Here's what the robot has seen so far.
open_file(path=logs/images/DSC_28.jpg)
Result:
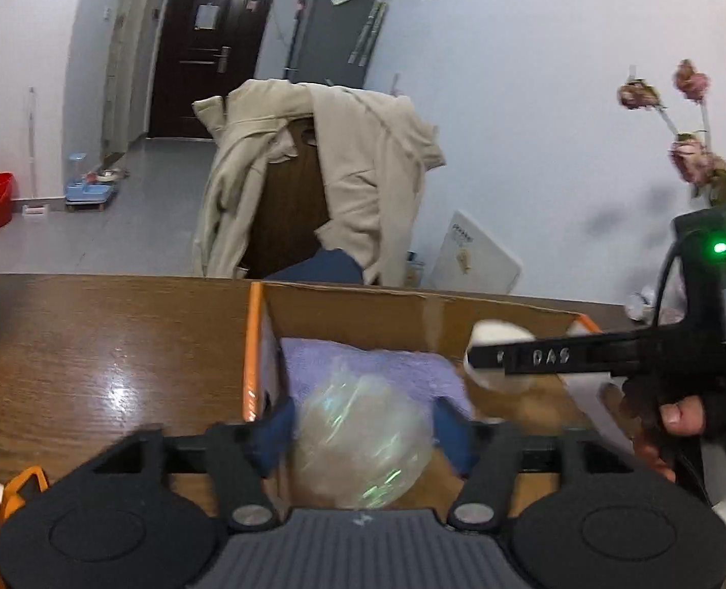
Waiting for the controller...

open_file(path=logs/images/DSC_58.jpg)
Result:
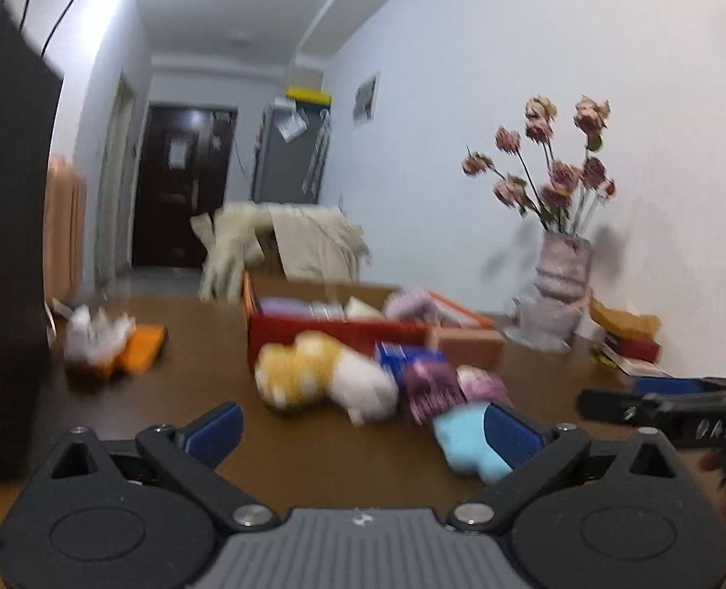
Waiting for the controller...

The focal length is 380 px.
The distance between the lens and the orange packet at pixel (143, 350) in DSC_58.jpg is 15 inches.
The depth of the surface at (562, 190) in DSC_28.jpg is 36 inches.
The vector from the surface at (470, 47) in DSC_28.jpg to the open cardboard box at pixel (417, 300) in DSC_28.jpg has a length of 59 inches.
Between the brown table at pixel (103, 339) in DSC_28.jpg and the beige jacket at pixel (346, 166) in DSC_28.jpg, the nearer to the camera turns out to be the brown table.
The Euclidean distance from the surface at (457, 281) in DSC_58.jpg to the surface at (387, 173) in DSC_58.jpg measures 34 inches.
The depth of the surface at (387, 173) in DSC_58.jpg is 78 inches.
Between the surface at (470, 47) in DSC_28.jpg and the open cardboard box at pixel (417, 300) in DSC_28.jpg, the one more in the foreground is the open cardboard box at pixel (417, 300) in DSC_28.jpg.
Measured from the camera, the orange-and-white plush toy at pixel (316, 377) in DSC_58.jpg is 13 inches away.
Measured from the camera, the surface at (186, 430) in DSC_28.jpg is 9 inches away.
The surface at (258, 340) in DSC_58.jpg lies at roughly 16 inches from the camera.
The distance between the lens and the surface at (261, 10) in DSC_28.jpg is 125 inches.
